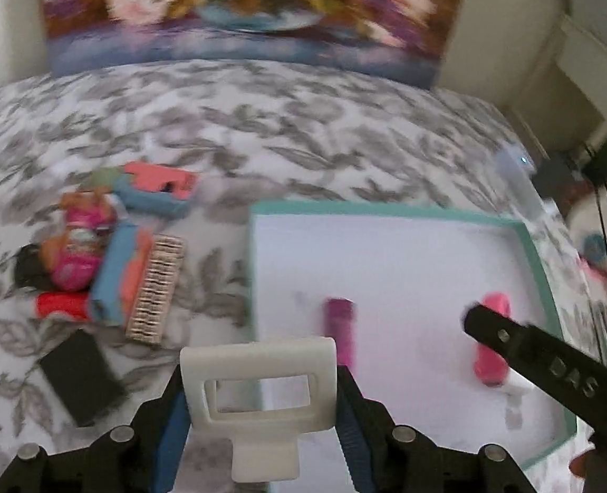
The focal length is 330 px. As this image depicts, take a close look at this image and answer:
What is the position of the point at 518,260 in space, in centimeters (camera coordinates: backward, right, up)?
(-30.3, 24.0, -0.6)

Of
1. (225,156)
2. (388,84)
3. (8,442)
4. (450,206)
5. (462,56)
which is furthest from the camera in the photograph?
(462,56)

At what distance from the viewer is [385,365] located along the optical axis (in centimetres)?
21.6

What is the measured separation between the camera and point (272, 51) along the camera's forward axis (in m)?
0.395

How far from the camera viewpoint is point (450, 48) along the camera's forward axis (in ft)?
1.525

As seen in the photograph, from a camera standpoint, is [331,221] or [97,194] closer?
[97,194]

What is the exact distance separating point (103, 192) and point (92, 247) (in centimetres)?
5.4

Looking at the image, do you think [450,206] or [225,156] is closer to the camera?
[225,156]

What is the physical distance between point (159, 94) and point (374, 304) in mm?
329

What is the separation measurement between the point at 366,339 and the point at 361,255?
68 millimetres

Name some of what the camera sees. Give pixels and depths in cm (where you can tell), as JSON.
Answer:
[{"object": "purple tube", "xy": [340, 328], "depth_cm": 21.3}, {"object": "pink smartwatch", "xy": [493, 349], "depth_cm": 13.7}, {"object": "teal-rimmed white tray", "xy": [536, 267], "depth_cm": 28.0}, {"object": "white plastic holder", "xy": [257, 402]}, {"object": "black box", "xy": [82, 384], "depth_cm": 14.6}, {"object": "harmonica", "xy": [157, 291], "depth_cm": 19.7}]

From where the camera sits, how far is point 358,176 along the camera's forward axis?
30.9 centimetres

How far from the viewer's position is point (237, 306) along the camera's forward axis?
21.9 cm

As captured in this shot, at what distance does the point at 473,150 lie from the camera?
397 mm

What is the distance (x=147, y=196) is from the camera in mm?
230

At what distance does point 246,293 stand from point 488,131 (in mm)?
473

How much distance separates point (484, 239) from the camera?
1.000 feet

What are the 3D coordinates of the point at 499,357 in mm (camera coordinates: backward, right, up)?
(-148, 111, -56)
